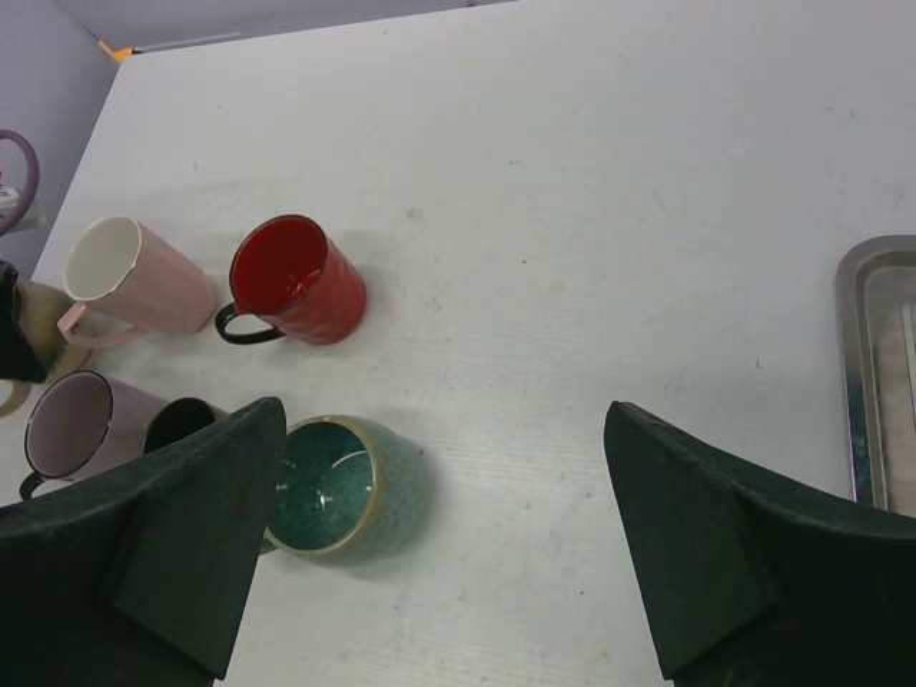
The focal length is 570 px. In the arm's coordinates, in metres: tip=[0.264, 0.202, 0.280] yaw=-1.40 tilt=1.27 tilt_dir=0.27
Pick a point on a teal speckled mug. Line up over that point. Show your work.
Teal speckled mug: at (348, 485)
Where the gripper would land: (571, 510)
Offset right in the picture ≈ -0.170 m
Offset up in the picture ≈ 0.023 m
Picture right, in the arm's axes = (cos(yaw), sin(yaw)) = (cos(-1.40), sin(-1.40)) = (0.170, -0.985)
Picture up, in the arm's axes = (-sin(yaw), cos(yaw)) = (0.985, 0.170)
Move = offset right × picture right + offset up × picture up = -0.170 × (0.170, -0.985) + 0.023 × (0.985, 0.170) = (-0.006, 0.171) m
New position = tip + move = (0.264, 0.202) + (-0.006, 0.171) = (0.258, 0.373) m
Length of the move = √((-0.006)² + 0.171²) = 0.171 m
Lined up already (within 0.02 m)? 0.171 ≥ 0.02, so no
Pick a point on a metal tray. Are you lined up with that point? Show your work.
Metal tray: at (876, 275)
Where the gripper would land: (571, 510)
Offset right in the picture ≈ 0.224 m
Offset up in the picture ≈ 0.149 m
Picture right, in the arm's axes = (cos(yaw), sin(yaw)) = (cos(-1.40), sin(-1.40)) = (0.170, -0.985)
Picture up, in the arm's axes = (-sin(yaw), cos(yaw)) = (0.985, 0.170)
Move = offset right × picture right + offset up × picture up = 0.224 × (0.170, -0.985) + 0.149 × (0.985, 0.170) = (0.185, -0.195) m
New position = tip + move = (0.264, 0.202) + (0.185, -0.195) = (0.449, 0.007) m
Length of the move = √(0.185² + (-0.195)²) = 0.269 m
Lined up (within 0.02 m)? 0.269 ≥ 0.02, so no
